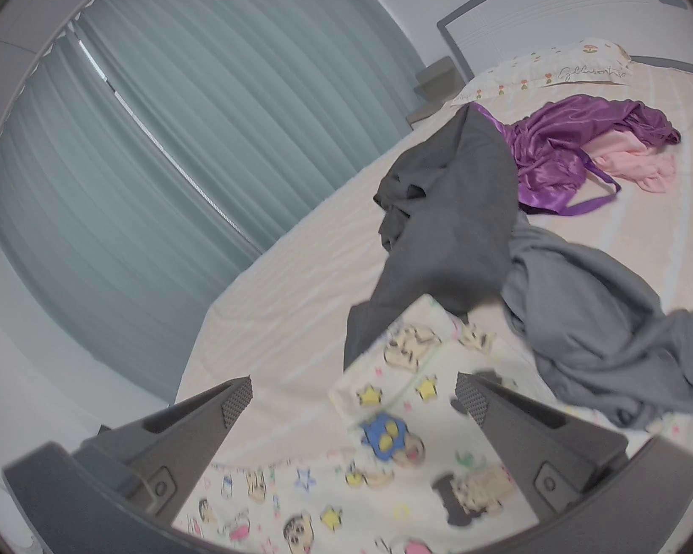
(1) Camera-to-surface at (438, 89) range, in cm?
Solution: ~108.1 centimeters
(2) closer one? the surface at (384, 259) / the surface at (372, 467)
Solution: the surface at (372, 467)
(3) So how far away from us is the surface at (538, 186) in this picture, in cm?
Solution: ~20.6 centimeters
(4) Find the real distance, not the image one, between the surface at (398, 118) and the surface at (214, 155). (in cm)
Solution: ~115.9 centimeters
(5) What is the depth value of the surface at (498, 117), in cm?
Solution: ~44.0 centimeters
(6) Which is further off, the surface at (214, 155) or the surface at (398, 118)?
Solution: the surface at (398, 118)
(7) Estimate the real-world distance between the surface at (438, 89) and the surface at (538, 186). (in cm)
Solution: ~145.9 centimeters
